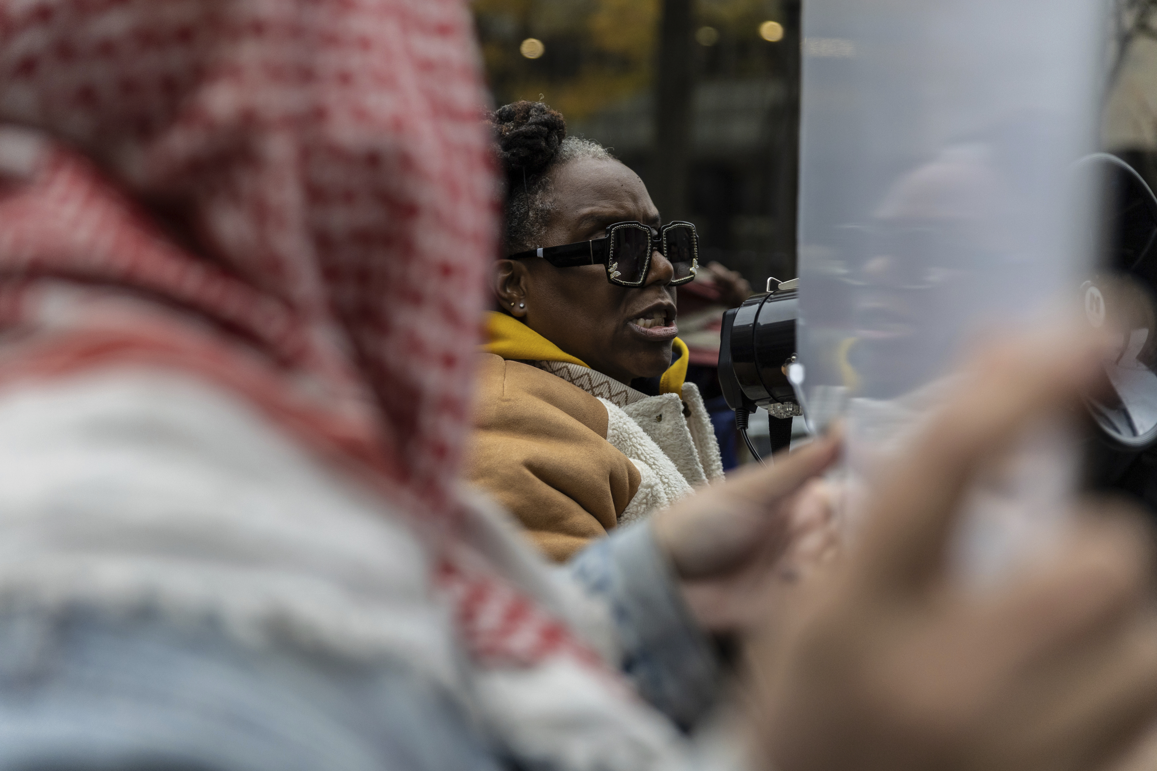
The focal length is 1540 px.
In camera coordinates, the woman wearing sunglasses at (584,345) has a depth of 1.4 m.
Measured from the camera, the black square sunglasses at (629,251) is 1.4 m away.
